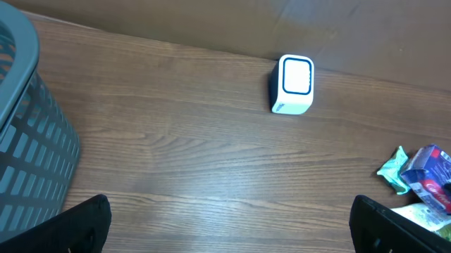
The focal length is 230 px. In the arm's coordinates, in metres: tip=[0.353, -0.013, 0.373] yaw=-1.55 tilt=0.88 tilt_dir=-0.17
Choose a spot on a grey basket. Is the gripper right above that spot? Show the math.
Grey basket: pixel (39, 140)
Where the gripper would land: (181, 220)
Offset right in the picture ≈ -0.192 m
Offset up in the picture ≈ 0.088 m
Picture right, in the arm's axes = (cos(yaw), sin(yaw)) = (cos(-1.55), sin(-1.55)) = (0.021, -1.000)
Picture up, in the arm's axes = (-sin(yaw), cos(yaw)) = (1.000, 0.021)
Move = offset right × picture right + offset up × picture up = -0.192 × (0.021, -1.000) + 0.088 × (1.000, 0.021) = (0.084, 0.194) m
Target = tip + move = (0.353, -0.013) + (0.084, 0.194) = (0.437, 0.181) m
Distance to move = √(0.084² + 0.194²) = 0.211 m
Lined up (within 0.02 m)? 0.211 ≥ 0.02, so no
